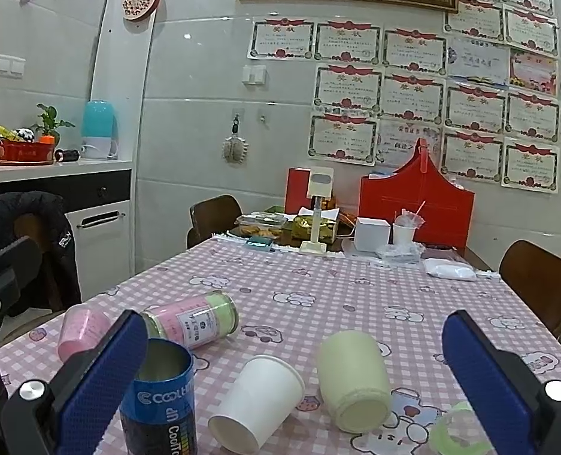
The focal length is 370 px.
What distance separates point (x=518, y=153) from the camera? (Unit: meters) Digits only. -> 1.273
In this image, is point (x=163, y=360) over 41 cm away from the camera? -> no
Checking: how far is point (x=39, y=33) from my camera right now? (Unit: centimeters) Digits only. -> 121.7
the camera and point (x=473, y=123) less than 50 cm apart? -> no
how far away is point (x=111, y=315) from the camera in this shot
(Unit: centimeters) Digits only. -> 53.3
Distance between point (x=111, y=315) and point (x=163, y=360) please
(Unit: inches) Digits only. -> 11.6
